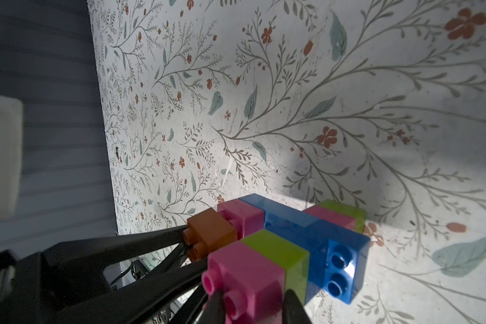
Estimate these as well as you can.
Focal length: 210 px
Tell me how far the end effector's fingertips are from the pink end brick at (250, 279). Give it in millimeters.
About 16 mm straight-line.
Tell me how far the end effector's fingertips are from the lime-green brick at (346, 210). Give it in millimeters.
About 96 mm straight-line.
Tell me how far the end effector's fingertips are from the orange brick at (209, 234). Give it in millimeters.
About 50 mm straight-line.
